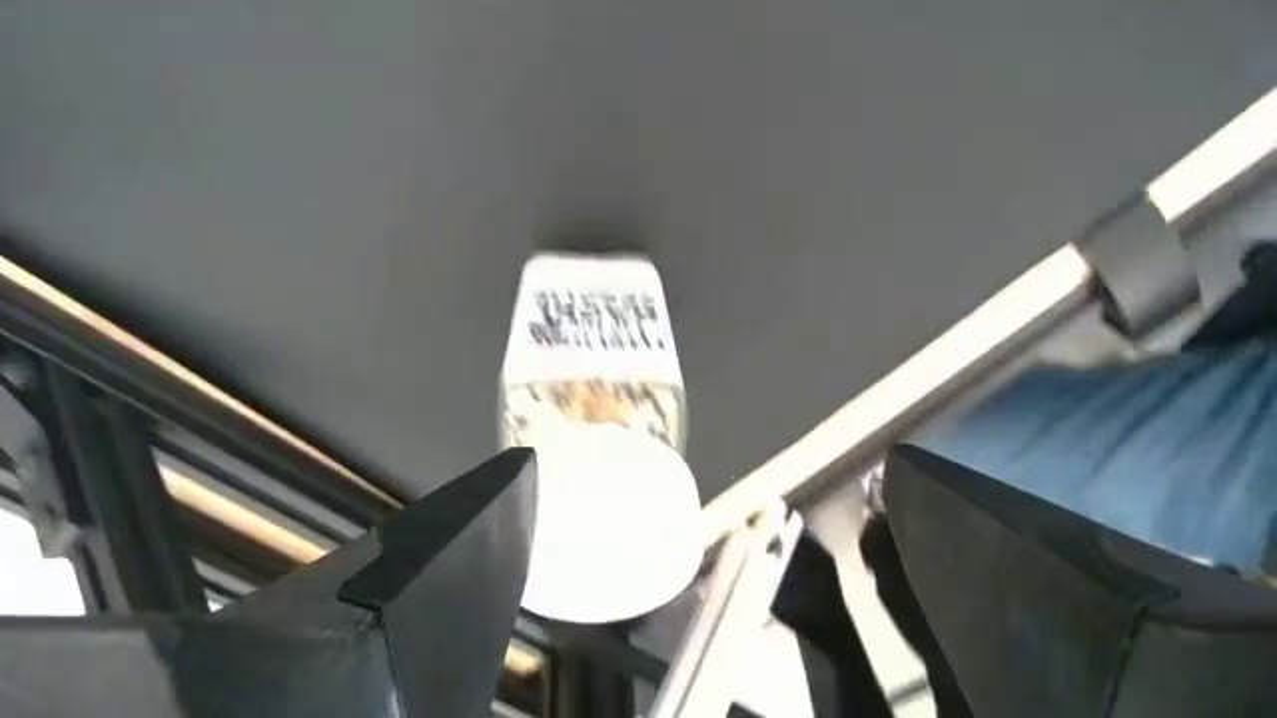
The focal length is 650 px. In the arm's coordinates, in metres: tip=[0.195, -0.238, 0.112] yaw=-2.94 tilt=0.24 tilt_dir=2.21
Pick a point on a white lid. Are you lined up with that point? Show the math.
White lid: pixel (601, 523)
Where the gripper would land: (638, 231)
Error right in the picture ≈ -0.018 m
Error up in the picture ≈ -0.022 m
Picture right, in the arm's axes = (cos(yaw), sin(yaw)) = (cos(-2.94), sin(-2.94)) = (-0.980, -0.200)
Picture up, in the arm's axes = (-sin(yaw), cos(yaw)) = (0.200, -0.980)
Move = error right · picture right + error up · picture up = -0.018 · (-0.980, -0.200) + (-0.022) · (0.200, -0.980) = (0.013, 0.025) m
New position = tip + move = (0.195, -0.238) + (0.013, 0.025) = (0.208, -0.213) m
Distance to move = √(0.013² + 0.025²) = 0.028 m
Lined up (within 0.02 m)? 0.028 ≥ 0.02, so no
